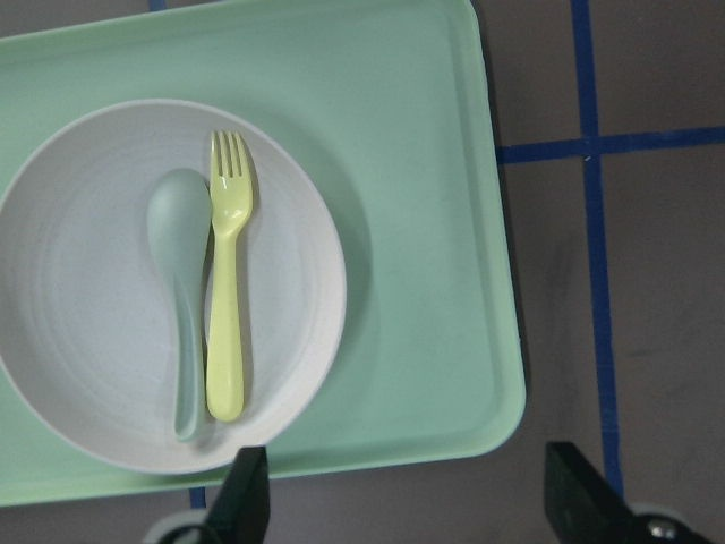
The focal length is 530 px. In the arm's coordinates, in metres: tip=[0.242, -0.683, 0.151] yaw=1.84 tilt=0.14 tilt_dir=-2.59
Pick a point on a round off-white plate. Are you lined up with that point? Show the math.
Round off-white plate: pixel (88, 333)
Where the gripper would land: (398, 383)
Gap right in the image: about -0.179 m
Gap up in the image: about 0.031 m
Image right, in the arm's axes = (cos(yaw), sin(yaw)) = (cos(1.84), sin(1.84)) = (-0.266, 0.964)
Image up, in the arm's axes = (-sin(yaw), cos(yaw)) = (-0.964, -0.266)
Move = gap right * image right + gap up * image up = -0.179 * (-0.266, 0.964) + 0.031 * (-0.964, -0.266) = (0.018, -0.181) m
Target = tip + move = (0.242, -0.683) + (0.018, -0.181) = (0.260, -0.864) m
Length of the move = sqrt(0.018^2 + (-0.181)^2) = 0.182 m
Lined up (within 0.02 m)? 0.182 >= 0.02, so no
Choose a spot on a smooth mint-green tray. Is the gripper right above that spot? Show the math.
Smooth mint-green tray: pixel (368, 87)
Where the gripper would land: (398, 383)
Gap right in the image: about -0.013 m
Gap up in the image: about 0.167 m
Image right, in the arm's axes = (cos(yaw), sin(yaw)) = (cos(1.84), sin(1.84)) = (-0.266, 0.964)
Image up, in the arm's axes = (-sin(yaw), cos(yaw)) = (-0.964, -0.266)
Move = gap right * image right + gap up * image up = -0.013 * (-0.266, 0.964) + 0.167 * (-0.964, -0.266) = (-0.158, -0.057) m
Target = tip + move = (0.242, -0.683) + (-0.158, -0.057) = (0.084, -0.740) m
Length of the move = sqrt((-0.158)^2 + (-0.057)^2) = 0.168 m
Lined up (within 0.02 m)? 0.168 >= 0.02, so no
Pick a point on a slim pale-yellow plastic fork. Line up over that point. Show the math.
Slim pale-yellow plastic fork: pixel (230, 180)
Where the gripper would land: (398, 383)
Gap right in the image: about -0.090 m
Gap up in the image: about 0.115 m
Image right, in the arm's axes = (cos(yaw), sin(yaw)) = (cos(1.84), sin(1.84)) = (-0.266, 0.964)
Image up, in the arm's axes = (-sin(yaw), cos(yaw)) = (-0.964, -0.266)
Move = gap right * image right + gap up * image up = -0.090 * (-0.266, 0.964) + 0.115 * (-0.964, -0.266) = (-0.087, -0.117) m
Target = tip + move = (0.242, -0.683) + (-0.087, -0.117) = (0.155, -0.800) m
Length of the move = sqrt((-0.087)^2 + (-0.117)^2) = 0.146 m
Lined up already (within 0.02 m)? 0.146 >= 0.02, so no
